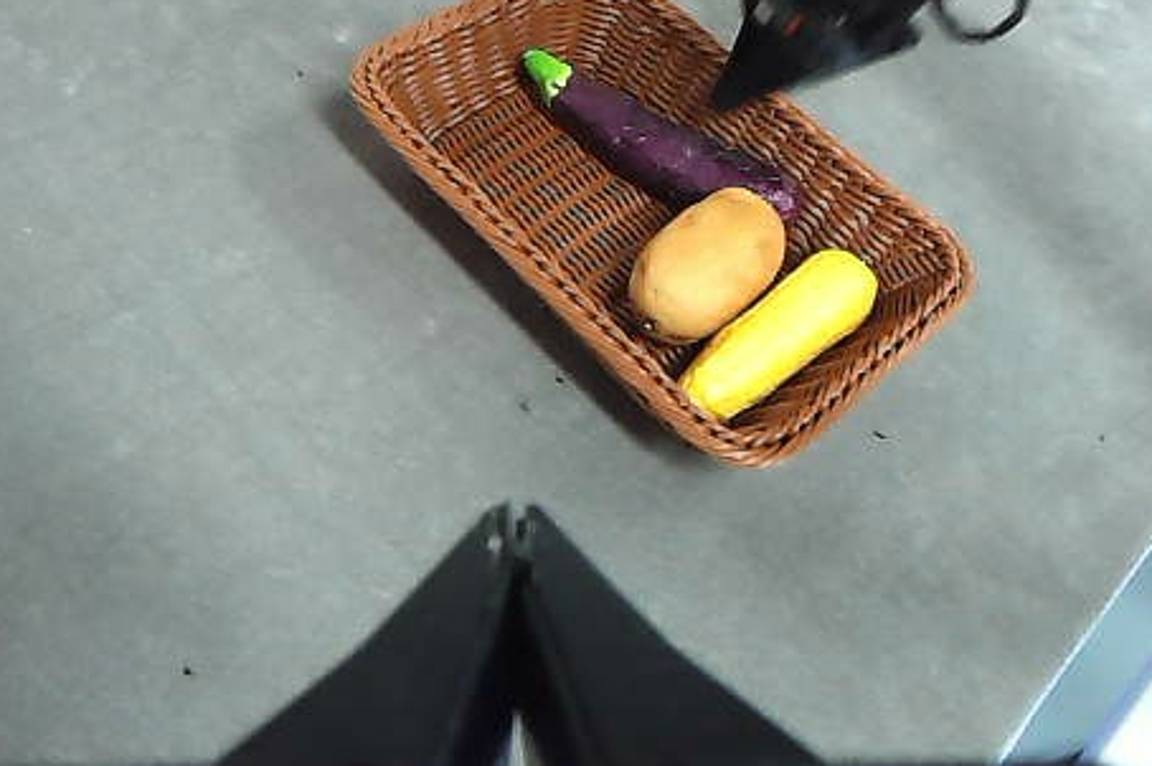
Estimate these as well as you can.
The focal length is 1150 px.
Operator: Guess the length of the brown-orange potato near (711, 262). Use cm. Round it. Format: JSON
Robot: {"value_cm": 9}
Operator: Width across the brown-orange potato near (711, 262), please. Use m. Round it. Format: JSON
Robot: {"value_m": 0.06}
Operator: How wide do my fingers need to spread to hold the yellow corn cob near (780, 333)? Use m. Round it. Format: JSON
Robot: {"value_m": 0.04}
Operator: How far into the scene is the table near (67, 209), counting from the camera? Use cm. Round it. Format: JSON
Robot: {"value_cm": 59}
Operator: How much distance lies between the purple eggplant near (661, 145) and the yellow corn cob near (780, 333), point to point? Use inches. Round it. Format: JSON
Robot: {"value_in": 5}
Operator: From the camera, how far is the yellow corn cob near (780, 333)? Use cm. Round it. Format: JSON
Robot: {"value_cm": 54}
